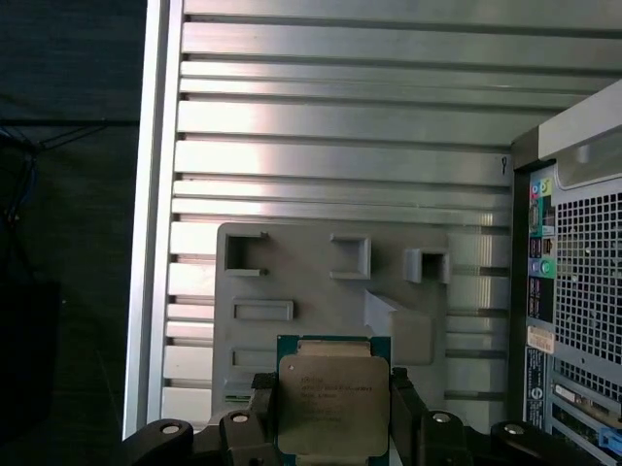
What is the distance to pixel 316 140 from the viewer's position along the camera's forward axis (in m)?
0.378

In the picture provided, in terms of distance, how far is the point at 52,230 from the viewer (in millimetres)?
1243

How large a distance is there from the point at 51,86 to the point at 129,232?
0.562 meters

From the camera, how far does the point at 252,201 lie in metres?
0.376

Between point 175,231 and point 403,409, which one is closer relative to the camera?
point 403,409

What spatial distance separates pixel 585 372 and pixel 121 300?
4.103 ft

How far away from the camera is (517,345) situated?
35.0 centimetres

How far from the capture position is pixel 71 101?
1.267 meters

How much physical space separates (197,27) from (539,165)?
0.349 m

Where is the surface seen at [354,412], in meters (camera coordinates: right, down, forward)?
(0.017, 0.067, 0.148)

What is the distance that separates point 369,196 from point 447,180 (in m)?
0.077

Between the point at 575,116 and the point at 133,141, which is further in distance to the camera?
the point at 133,141

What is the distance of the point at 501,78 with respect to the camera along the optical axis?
14.83 inches

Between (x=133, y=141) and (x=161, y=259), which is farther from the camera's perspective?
(x=133, y=141)

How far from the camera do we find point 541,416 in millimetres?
346

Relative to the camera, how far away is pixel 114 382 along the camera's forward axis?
1.220 metres

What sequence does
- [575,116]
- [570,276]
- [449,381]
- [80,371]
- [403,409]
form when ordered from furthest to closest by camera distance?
1. [80,371]
2. [449,381]
3. [570,276]
4. [575,116]
5. [403,409]

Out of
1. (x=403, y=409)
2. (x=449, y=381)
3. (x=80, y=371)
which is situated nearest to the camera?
(x=403, y=409)

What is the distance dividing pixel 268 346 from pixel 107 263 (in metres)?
1.072

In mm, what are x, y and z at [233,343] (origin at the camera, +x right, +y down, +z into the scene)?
(-71, 99, 360)

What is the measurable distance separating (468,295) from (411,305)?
5.8cm

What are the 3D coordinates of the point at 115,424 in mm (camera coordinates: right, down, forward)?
(-619, 600, 1218)

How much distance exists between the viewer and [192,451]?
4.02 inches
